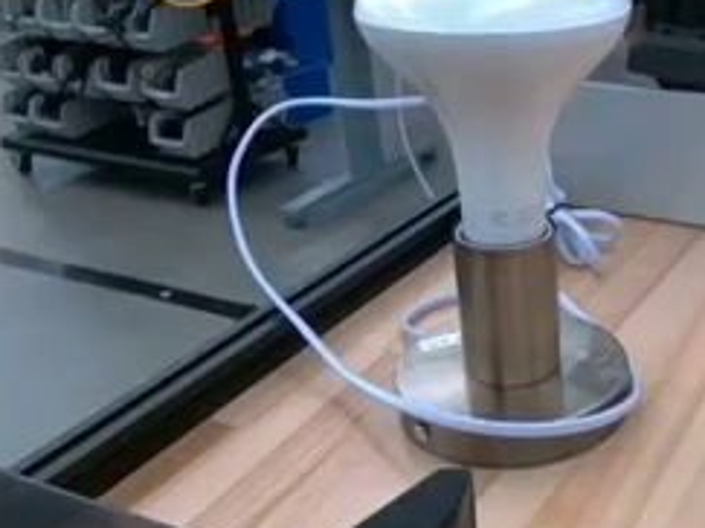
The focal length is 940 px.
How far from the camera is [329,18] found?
3.57 meters

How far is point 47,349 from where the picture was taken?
8.128 feet

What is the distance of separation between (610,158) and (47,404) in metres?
1.90

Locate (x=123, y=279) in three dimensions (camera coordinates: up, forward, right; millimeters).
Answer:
(-52, 2813, -603)

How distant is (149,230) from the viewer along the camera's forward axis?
3131 mm

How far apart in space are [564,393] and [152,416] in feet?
0.55

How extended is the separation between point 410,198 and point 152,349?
1032 millimetres

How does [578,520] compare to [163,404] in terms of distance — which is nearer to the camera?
[578,520]

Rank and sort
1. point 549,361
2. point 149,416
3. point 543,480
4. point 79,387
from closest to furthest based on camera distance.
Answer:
point 543,480, point 549,361, point 149,416, point 79,387

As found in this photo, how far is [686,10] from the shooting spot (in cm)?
52.0

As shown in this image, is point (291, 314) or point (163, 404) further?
point (291, 314)

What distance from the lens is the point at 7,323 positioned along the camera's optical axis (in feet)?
8.68

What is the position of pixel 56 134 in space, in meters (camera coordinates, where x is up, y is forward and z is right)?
(0.432, 3.630, -0.977)

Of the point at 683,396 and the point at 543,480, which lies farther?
the point at 683,396

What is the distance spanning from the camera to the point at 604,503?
0.33 m

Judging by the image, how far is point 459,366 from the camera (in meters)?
0.40

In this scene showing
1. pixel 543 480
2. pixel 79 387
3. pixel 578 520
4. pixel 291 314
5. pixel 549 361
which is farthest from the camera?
pixel 79 387

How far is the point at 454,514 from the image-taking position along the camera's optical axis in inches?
3.55

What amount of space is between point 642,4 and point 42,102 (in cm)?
335.2

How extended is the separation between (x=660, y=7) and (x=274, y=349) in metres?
0.29

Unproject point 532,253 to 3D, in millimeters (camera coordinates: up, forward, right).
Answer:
(4, 355, 68)

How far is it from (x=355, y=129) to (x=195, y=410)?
3.18m

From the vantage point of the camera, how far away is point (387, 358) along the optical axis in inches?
17.51
